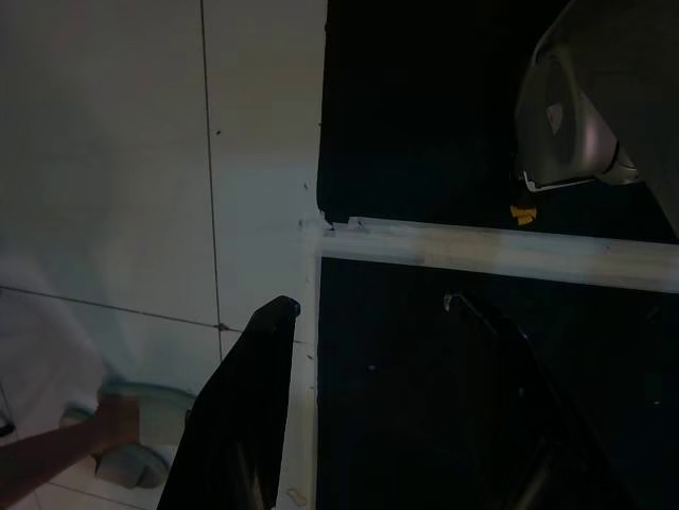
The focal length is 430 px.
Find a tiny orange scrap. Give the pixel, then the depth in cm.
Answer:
[523, 215], 60.4 cm

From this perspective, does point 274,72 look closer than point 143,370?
Yes

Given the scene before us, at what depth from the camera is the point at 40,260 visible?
875 millimetres

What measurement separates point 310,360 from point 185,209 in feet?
1.15

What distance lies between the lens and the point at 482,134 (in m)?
0.58

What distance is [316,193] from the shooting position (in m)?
0.68

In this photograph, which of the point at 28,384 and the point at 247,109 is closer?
the point at 247,109

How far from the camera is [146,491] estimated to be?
106.1 centimetres

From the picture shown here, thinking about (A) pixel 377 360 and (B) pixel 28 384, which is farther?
(B) pixel 28 384

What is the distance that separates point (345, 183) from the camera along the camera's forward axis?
65.8 cm

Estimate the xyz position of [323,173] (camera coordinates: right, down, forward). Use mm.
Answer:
(-29, -123, 662)

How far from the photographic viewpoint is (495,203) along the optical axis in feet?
2.00

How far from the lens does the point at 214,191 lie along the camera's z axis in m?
0.72

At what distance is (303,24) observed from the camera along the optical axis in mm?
598

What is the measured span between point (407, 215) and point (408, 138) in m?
0.11

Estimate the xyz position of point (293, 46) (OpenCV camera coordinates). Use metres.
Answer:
(-0.069, -0.295, 0.612)

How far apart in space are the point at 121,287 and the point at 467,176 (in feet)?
2.24

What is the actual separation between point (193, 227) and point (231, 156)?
6.06 inches
